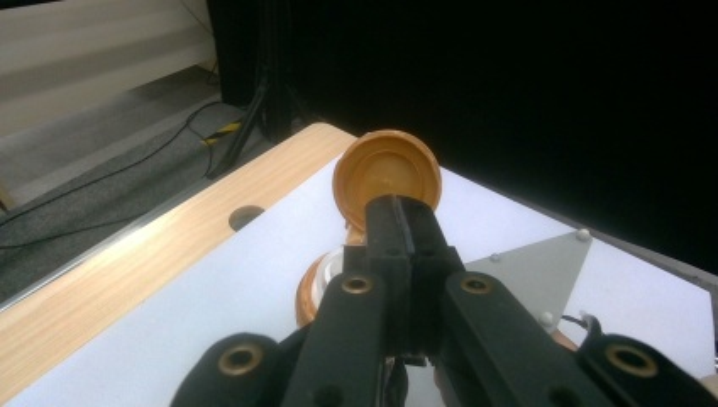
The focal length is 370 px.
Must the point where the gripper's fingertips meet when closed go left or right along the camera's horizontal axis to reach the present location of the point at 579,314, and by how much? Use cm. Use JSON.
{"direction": "right", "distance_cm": 23.6}

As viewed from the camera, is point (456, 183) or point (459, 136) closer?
point (456, 183)

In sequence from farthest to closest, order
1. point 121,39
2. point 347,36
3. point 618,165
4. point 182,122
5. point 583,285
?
point 182,122, point 121,39, point 347,36, point 618,165, point 583,285

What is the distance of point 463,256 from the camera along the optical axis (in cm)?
44.6

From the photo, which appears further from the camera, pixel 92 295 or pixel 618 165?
pixel 618 165

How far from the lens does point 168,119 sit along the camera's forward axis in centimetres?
168.4

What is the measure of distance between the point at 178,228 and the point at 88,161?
4.264 ft

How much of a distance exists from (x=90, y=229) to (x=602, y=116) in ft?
4.899

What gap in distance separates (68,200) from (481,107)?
139.6 cm

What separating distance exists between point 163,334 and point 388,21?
2.960 ft

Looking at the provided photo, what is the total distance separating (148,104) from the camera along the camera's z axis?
1.741 m

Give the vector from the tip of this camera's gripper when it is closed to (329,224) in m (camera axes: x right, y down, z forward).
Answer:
(-0.046, 0.018, 0.343)

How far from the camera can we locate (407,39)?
0.951 m

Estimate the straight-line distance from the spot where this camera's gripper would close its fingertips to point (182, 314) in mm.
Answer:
311

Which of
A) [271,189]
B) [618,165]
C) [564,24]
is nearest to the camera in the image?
[271,189]

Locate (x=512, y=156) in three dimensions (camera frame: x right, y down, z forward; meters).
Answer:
(0.384, -0.118, 0.920)

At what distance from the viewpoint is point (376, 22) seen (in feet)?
3.238

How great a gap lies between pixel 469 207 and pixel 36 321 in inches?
19.68

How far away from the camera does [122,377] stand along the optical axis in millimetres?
304

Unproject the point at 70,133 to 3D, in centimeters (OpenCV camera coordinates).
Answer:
(-120.8, -29.5, 152.4)

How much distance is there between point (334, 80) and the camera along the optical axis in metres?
1.231

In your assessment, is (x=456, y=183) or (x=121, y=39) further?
(x=121, y=39)

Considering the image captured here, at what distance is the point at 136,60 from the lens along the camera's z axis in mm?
1379

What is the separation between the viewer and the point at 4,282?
1047mm

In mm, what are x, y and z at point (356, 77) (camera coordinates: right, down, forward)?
(-8, -391, 1134)

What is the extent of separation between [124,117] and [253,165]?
1.461 m

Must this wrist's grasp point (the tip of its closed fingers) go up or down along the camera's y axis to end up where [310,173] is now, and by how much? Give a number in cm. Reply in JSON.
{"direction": "up", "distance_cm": 5.2}
